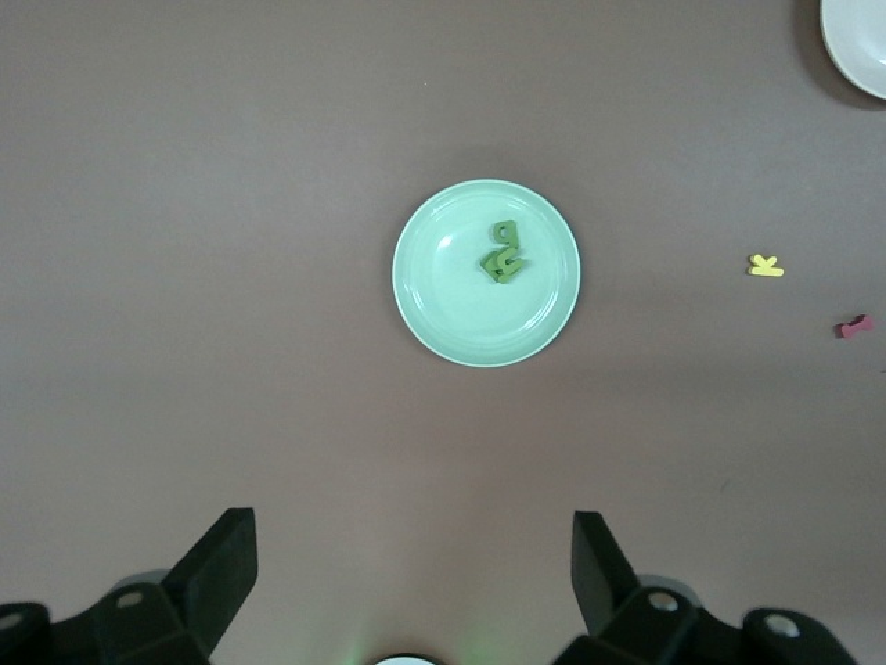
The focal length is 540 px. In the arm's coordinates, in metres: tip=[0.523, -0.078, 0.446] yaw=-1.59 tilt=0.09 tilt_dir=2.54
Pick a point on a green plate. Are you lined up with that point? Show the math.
Green plate: at (478, 322)
Where the gripper would land: (458, 328)
Error right in the image ≈ 0.023 m
Error up in the image ≈ 0.006 m
Image right, in the arm's axes = (cos(yaw), sin(yaw)) = (cos(-1.59), sin(-1.59)) = (-0.019, -1.000)
Image up, in the arm's axes = (-sin(yaw), cos(yaw)) = (1.000, -0.019)
Move = error right · image right + error up · image up = 0.023 · (-0.019, -1.000) + 0.006 · (1.000, -0.019) = (0.006, -0.023) m
Target = tip + move = (0.523, -0.078) + (0.006, -0.023) = (0.529, -0.101) m
Distance to move = √(0.006² + (-0.023)²) = 0.024 m
Lined up (within 0.02 m)? 0.024 ≥ 0.02, so no
